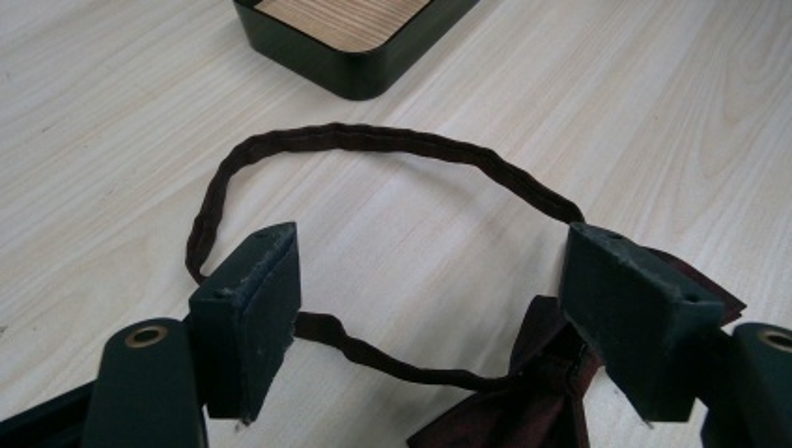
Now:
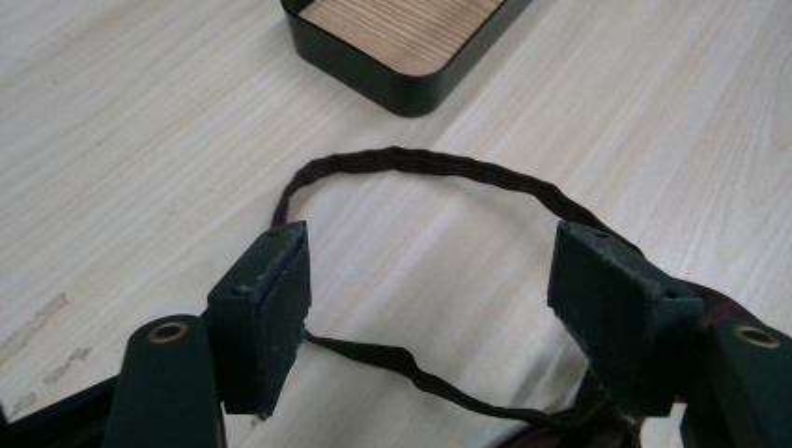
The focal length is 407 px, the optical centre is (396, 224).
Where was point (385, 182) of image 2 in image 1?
[329, 159]
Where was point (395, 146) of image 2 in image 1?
[336, 122]
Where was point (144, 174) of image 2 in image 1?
[87, 157]
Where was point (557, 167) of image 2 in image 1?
[506, 143]
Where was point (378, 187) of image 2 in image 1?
[321, 165]
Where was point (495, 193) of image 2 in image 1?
[441, 168]
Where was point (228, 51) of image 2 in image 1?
[183, 45]
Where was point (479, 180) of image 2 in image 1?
[421, 154]
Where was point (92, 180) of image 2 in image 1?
[33, 163]
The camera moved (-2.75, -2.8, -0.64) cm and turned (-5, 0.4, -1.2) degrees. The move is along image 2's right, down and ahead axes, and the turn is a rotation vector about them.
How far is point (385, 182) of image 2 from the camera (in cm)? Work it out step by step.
Match in image 1: (329, 159)
Lens distortion: small
Without the rotation = (329, 159) rotated by (5, -0.4, 1.2) degrees = (327, 120)
Shift in y = 120 - 182 = -62 px
Pixels from centre = 120 - 224 = -104 px
Depth = (focal length * move down - pixels from centre * move ahead) / shift = (407 * (-2.8) - (-104) * (-0.64)) / (-62) = (-1139.6 - 66.56) / (-62) = -1206.16 / (-62) = 19.5 cm
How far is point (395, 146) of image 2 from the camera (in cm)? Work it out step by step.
Match in image 1: (336, 122)
Lens distortion: small
Without the rotation = (336, 122) rotated by (5, -0.4, 1.2) degrees = (334, 82)
Shift in y = 82 - 146 = -64 px
Pixels from centre = 82 - 224 = -142 px
Depth = (focal length * move down - pixels from centre * move ahead) / shift = (407 * (-2.8) - (-142) * (-0.64)) / (-64) = (-1139.6 - 90.88) / (-64) = -1230.48 / (-64) = 19.2 cm
